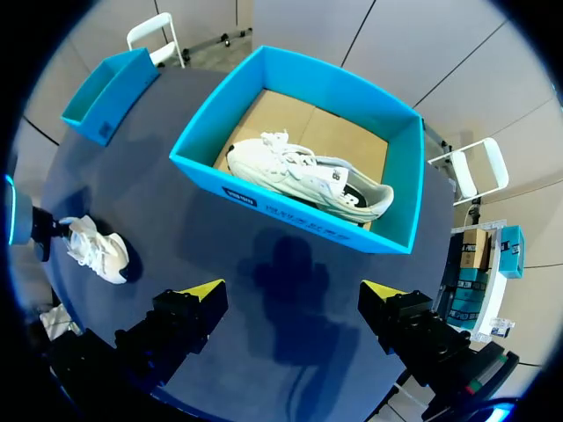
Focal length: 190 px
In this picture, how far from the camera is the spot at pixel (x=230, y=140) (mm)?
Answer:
The depth of the spot at pixel (x=230, y=140) is 356 mm.
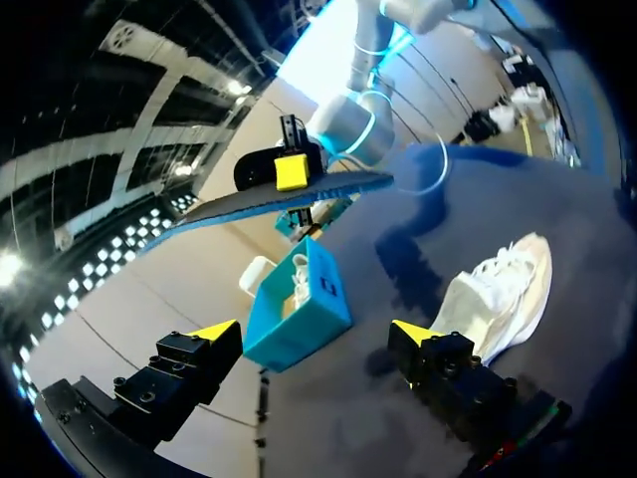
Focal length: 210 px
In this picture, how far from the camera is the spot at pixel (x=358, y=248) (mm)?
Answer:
The depth of the spot at pixel (x=358, y=248) is 711 mm.
